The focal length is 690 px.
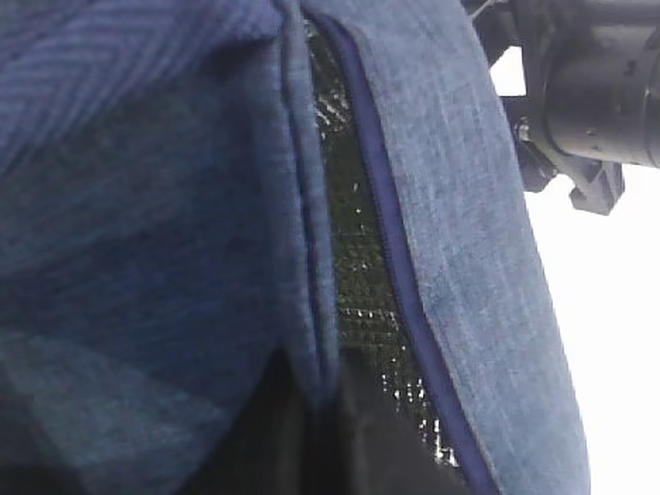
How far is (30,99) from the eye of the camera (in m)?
0.087

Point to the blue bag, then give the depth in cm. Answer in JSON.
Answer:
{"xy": [136, 184], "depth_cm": 9.7}

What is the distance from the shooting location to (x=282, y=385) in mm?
102

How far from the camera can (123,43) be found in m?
0.087

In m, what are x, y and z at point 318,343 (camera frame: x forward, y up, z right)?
(0.102, -0.014, -0.002)

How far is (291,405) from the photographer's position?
0.317 feet

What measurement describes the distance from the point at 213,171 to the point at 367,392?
39 millimetres

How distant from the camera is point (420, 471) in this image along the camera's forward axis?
0.268 feet

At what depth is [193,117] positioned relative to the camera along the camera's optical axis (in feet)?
0.310

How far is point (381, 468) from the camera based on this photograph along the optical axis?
0.082 m

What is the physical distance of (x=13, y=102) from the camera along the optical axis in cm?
8.7

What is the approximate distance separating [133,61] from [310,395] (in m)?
0.052

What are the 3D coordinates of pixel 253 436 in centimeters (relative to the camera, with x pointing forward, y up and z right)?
(8.8, -2.4, -1.0)
